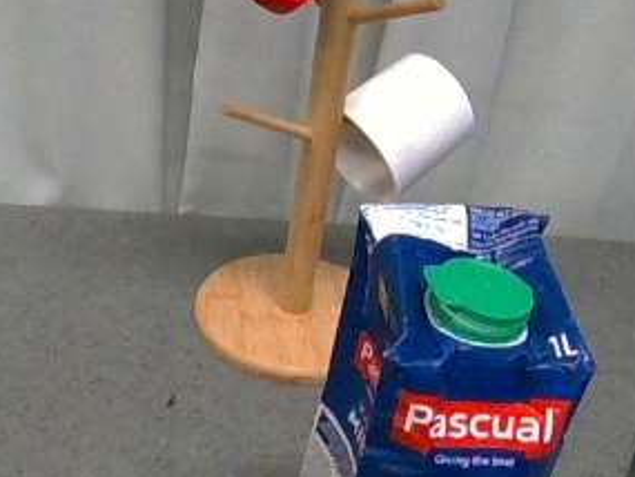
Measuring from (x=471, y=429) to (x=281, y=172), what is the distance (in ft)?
1.417

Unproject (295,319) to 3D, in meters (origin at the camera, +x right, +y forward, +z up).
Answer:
(-0.016, 0.581, -0.053)

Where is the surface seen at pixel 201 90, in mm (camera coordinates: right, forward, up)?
(-83, 634, 105)

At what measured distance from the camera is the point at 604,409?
57.5 centimetres

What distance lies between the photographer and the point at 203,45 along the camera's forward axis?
61.7 cm

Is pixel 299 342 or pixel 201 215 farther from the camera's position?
pixel 201 215

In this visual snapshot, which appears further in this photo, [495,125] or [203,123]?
[495,125]

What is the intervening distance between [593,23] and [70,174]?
0.393m

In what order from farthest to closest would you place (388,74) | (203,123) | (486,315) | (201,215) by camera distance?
(201,215) → (203,123) → (388,74) → (486,315)

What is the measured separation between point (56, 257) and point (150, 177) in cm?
10.3

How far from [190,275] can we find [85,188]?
0.123m

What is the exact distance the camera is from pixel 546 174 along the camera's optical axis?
734mm

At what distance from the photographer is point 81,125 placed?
65.3 cm

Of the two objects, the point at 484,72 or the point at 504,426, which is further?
the point at 484,72

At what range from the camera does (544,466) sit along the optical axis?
0.297m

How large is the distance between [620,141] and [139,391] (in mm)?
420

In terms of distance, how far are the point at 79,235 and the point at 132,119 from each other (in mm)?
95

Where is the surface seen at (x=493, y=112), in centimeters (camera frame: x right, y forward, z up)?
(12.8, 70.3, 9.3)

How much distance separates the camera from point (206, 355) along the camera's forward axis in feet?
1.817

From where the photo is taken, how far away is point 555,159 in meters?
0.727

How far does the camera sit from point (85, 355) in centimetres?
53.4

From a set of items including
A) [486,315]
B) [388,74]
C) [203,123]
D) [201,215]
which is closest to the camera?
[486,315]

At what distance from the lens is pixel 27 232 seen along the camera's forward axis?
0.646m
